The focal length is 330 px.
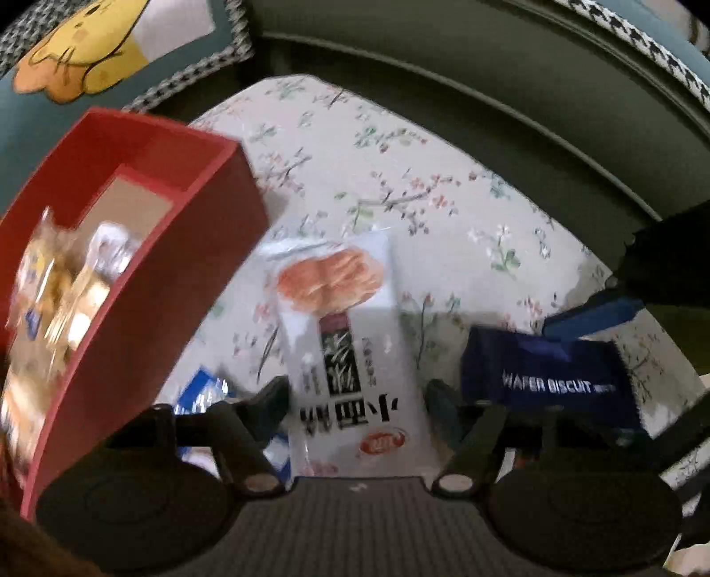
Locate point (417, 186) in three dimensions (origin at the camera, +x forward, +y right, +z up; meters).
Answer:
(0.208, 0.039, 0.080)

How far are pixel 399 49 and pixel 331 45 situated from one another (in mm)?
91

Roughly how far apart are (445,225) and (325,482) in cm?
17.2

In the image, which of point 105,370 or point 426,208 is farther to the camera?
point 426,208

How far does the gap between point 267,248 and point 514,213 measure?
0.539 feet

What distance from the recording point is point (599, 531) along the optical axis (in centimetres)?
3.5

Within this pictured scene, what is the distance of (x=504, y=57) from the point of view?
0.684ft

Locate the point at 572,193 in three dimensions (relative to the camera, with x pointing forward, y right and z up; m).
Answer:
(0.290, 0.231, 0.124)

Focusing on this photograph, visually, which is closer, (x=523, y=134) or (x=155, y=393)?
(x=155, y=393)

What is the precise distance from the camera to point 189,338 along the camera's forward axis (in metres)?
0.17

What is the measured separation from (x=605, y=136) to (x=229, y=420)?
13.30 inches

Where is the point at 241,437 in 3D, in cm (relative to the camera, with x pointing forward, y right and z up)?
(7.8, -3.0, -3.4)

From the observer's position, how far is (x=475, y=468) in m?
0.07

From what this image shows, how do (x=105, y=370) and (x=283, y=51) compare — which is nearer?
(x=105, y=370)

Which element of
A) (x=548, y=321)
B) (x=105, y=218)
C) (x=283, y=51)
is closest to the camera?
(x=548, y=321)

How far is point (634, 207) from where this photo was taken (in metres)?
0.24

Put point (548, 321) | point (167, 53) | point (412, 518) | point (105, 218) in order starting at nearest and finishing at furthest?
point (412, 518)
point (548, 321)
point (105, 218)
point (167, 53)

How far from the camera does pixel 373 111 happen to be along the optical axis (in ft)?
0.78

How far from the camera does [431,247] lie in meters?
0.19

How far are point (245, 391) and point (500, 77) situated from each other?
32.6 cm

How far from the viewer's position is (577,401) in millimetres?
122

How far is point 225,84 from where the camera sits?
1.178 ft

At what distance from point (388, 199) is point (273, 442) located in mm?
158
